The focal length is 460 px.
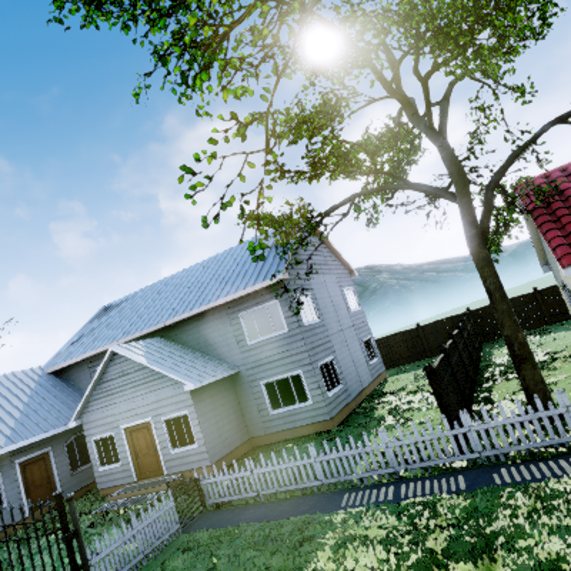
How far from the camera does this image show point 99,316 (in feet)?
91.9

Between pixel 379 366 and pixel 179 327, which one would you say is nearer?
pixel 179 327

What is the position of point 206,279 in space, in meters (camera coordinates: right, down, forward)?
(-4.09, -0.36, 22.99)

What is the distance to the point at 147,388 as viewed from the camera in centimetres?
1814

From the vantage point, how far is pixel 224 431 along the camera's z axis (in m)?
18.3

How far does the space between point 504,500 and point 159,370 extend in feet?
40.9

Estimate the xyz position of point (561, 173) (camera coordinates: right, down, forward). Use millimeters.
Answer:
(9865, -4063, 16775)

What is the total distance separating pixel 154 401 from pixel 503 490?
12797mm

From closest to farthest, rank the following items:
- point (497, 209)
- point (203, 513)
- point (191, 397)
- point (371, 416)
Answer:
point (203, 513), point (497, 209), point (191, 397), point (371, 416)

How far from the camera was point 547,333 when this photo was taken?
2399cm

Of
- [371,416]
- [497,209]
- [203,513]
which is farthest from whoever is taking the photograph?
[371,416]

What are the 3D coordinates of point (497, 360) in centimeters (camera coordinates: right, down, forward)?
(946, 333, 2133)

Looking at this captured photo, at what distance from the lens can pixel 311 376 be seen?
60.8 feet

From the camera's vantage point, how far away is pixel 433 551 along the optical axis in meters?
8.03

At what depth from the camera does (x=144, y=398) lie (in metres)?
18.2

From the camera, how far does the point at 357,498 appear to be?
11.1 metres

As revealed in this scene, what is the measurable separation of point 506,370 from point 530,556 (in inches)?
496

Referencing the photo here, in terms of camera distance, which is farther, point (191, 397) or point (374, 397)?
point (374, 397)

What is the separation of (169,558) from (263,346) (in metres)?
9.22

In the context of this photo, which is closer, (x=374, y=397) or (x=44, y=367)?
(x=374, y=397)

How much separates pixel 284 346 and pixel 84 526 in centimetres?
939

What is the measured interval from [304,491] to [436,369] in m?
4.77

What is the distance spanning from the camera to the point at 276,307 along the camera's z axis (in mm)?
19096
